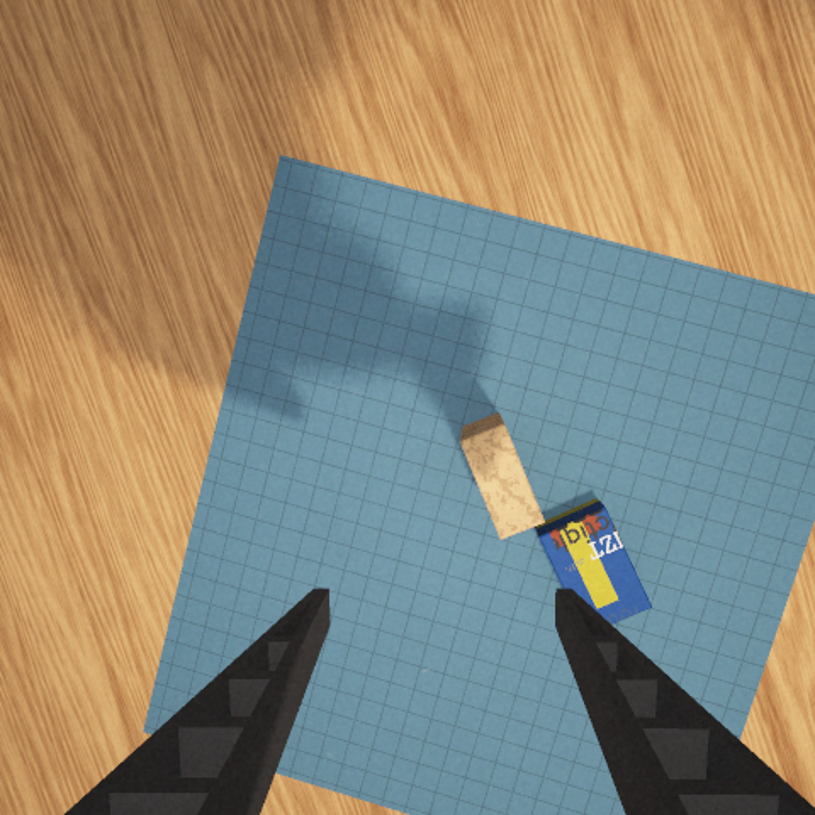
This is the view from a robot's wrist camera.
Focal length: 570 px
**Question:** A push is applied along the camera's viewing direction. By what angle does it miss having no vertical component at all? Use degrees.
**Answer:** 82

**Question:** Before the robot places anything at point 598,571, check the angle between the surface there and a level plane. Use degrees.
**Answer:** 0

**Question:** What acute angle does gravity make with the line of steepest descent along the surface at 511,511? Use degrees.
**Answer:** 90

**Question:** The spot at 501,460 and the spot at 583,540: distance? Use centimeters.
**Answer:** 7.9

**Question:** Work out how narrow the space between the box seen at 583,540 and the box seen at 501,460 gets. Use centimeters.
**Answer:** 1.9

